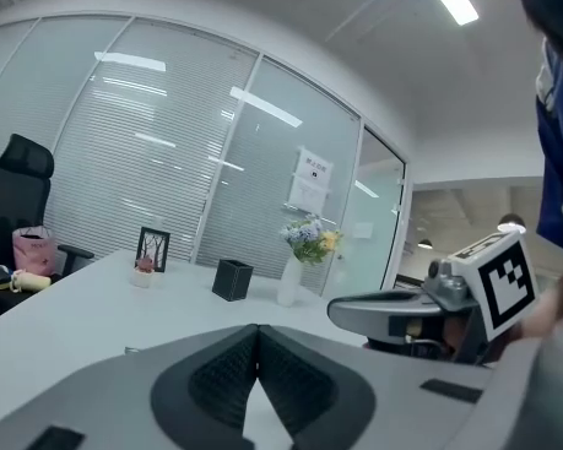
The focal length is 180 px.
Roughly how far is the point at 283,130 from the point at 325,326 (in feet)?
4.223

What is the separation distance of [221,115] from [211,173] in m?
0.407

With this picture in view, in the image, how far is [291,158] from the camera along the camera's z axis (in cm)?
134.5

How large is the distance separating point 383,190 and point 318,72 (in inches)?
54.39

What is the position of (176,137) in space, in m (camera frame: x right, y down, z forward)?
(-0.624, -0.545, 0.963)

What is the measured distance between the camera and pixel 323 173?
1.483 metres

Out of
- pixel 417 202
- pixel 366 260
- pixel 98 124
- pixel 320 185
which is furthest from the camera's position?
pixel 417 202

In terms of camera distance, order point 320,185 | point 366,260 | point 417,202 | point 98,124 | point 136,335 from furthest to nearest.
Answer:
point 417,202
point 366,260
point 320,185
point 98,124
point 136,335

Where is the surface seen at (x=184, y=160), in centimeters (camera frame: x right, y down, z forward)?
(-57.3, -40.4, 99.5)

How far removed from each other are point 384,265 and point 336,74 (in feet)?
6.946

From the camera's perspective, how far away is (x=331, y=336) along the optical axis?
1.578 feet

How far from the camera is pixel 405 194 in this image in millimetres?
2092

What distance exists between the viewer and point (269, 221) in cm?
127.6

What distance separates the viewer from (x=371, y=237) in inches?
75.46

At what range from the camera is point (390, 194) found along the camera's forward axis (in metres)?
2.070

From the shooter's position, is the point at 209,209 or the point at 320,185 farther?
the point at 320,185

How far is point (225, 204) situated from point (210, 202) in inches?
3.81

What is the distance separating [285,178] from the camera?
1.325 metres

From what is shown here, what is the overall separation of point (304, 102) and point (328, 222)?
101.1cm

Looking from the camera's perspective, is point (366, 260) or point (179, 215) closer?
point (179, 215)

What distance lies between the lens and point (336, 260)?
1.600 meters

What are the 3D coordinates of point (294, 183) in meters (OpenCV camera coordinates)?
(0.102, -0.308, 1.363)

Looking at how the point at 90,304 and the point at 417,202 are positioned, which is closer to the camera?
the point at 90,304
